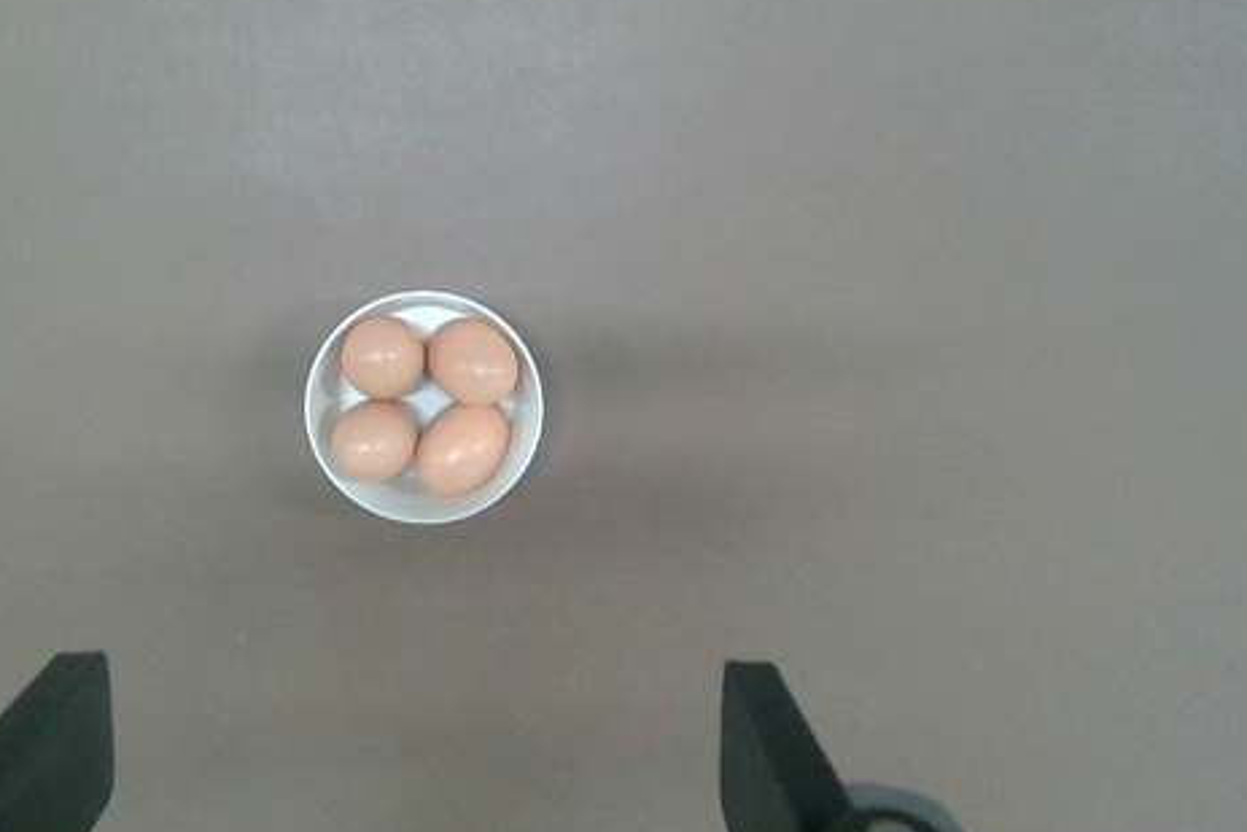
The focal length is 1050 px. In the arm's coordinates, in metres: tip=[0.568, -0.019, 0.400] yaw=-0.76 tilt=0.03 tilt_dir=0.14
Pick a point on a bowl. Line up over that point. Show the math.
Bowl: pixel (399, 499)
Where the gripper would land: (454, 360)
Error right in the image ≈ -0.029 m
Error up in the image ≈ -0.074 m
Image right, in the arm's axes = (cos(yaw), sin(yaw)) = (cos(-0.76), sin(-0.76)) = (0.725, -0.689)
Image up, in the arm's axes = (-sin(yaw), cos(yaw)) = (0.689, 0.725)
Move = error right × image right + error up × image up = -0.029 × (0.725, -0.689) + (-0.074) × (0.689, 0.725) = (-0.072, -0.034) m
New position = tip + move = (0.568, -0.019) + (-0.072, -0.034) = (0.496, -0.053) m
Length of the move = √((-0.072)² + (-0.034)²) = 0.080 m
Lined up to begin with (within 0.02 m)? 0.080 ≥ 0.02, so no
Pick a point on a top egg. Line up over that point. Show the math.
Top egg: pixel (383, 359)
Where the gripper would land: (454, 360)
Error right in the image ≈ -0.035 m
Error up in the image ≈ 0.002 m
Image right, in the arm's axes = (cos(yaw), sin(yaw)) = (cos(-0.76), sin(-0.76)) = (0.725, -0.689)
Image up, in the arm's axes = (-sin(yaw), cos(yaw)) = (0.689, 0.725)
Move = error right × image right + error up × image up = -0.035 × (0.725, -0.689) + 0.002 × (0.689, 0.725) = (-0.024, 0.026) m
New position = tip + move = (0.568, -0.019) + (-0.024, 0.026) = (0.544, 0.007) m
Length of the move = √((-0.024)² + 0.026²) = 0.035 m
Lined up to begin with (within 0.02 m)? 0.035 ≥ 0.02, so no
